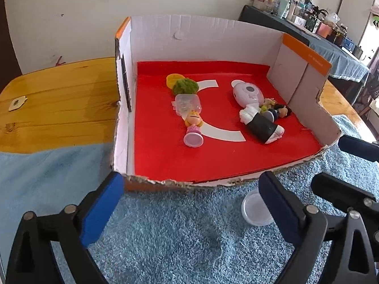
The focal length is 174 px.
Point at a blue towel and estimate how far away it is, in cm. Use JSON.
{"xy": [190, 239], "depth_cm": 13.3}
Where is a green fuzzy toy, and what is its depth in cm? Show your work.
Location: (186, 87)
Opposite edges: (172, 87), (198, 85)
Size in pixels = √((198 - 172)² + (87 - 85)²) = 26 px
Actual size ≈ 3.7 cm
Depth = focal length · actual size / size in pixels = 174 · 3.7 / 26 = 24.8 cm
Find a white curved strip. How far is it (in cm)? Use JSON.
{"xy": [219, 132], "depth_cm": 21.9}
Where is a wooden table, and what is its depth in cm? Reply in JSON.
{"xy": [49, 98], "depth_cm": 23.9}
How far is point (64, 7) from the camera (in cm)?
71.9
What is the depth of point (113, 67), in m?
0.32
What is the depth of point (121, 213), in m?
0.14
